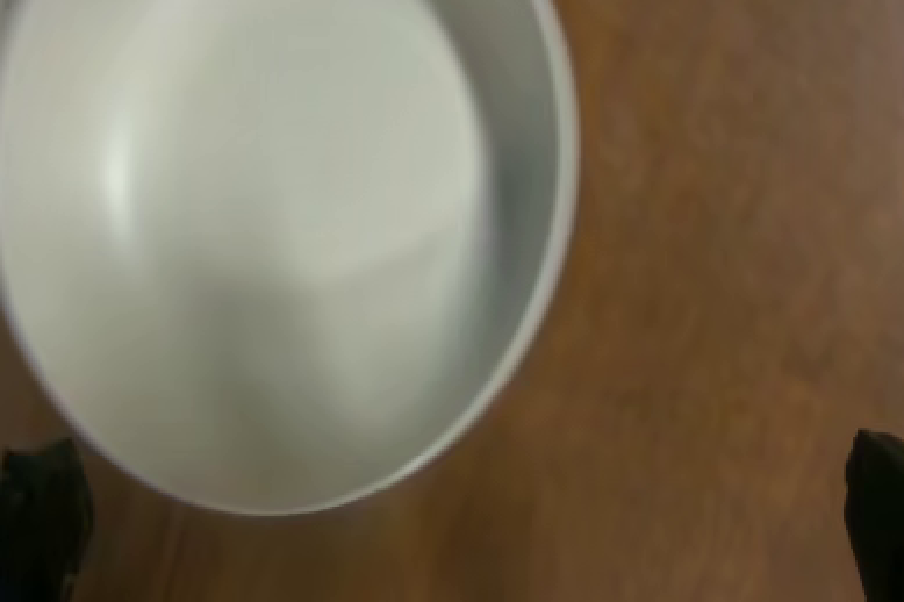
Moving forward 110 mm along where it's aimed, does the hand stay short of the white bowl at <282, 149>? yes
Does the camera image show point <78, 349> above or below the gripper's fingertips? above
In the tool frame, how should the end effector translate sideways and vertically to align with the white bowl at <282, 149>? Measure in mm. 59 left, then 22 down
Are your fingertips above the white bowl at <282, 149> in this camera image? no
